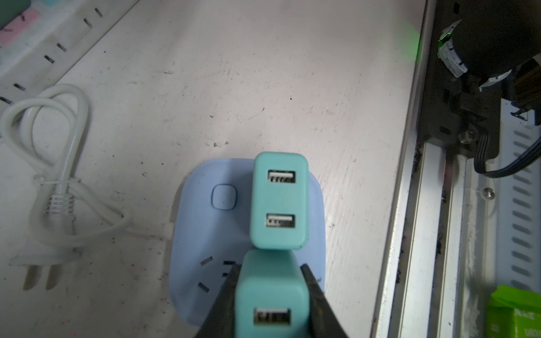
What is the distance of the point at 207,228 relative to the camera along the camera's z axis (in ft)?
0.400

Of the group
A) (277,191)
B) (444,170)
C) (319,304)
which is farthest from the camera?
(444,170)

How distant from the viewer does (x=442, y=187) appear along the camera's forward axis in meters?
0.174

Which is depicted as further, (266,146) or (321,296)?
(266,146)

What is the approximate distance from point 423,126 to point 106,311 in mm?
292

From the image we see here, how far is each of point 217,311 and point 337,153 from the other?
14.5 cm

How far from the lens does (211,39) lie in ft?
0.620

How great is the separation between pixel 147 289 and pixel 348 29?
0.946 feet

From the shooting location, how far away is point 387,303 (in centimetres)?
14.8

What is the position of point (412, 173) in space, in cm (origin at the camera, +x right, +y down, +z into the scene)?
(13.2, 0.8, 17.6)

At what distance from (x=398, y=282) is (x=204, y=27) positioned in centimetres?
27.9

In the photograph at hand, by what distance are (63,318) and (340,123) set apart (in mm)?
253

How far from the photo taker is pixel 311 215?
0.131m

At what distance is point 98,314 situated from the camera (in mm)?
132

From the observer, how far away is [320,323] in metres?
0.062

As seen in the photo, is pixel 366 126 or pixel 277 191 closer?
pixel 277 191

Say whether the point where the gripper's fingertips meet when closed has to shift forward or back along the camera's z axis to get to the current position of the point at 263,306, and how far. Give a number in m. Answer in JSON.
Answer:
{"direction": "back", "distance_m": 0.029}

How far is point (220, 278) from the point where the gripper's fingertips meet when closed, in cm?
4.0

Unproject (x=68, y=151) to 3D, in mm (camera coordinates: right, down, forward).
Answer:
(-163, -10, 154)

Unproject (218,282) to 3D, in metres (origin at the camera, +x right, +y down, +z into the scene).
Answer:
(-0.031, 0.067, 0.116)

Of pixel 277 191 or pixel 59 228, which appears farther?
pixel 59 228

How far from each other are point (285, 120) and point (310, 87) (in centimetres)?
4.3

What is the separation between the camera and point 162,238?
0.146 meters

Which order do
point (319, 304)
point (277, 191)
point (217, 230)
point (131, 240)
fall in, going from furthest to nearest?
point (131, 240)
point (217, 230)
point (277, 191)
point (319, 304)

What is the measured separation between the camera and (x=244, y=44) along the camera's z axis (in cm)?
19.0

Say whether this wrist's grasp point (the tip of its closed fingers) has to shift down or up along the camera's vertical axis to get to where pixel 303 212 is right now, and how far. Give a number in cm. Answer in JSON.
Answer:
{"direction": "up", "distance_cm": 2.9}

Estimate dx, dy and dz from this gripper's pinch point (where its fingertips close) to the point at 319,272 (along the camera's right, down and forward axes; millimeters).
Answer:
(33, 14, 28)
